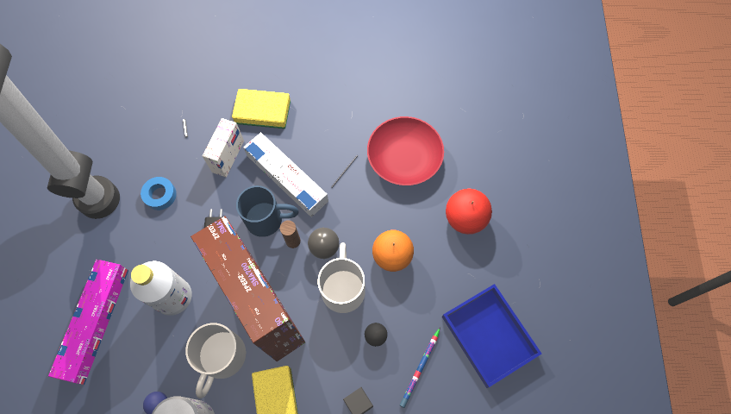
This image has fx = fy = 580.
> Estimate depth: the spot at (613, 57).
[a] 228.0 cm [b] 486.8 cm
a
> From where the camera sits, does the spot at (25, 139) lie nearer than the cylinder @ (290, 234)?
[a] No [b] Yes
b
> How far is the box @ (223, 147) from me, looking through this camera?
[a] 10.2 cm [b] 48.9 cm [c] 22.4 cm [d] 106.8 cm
d
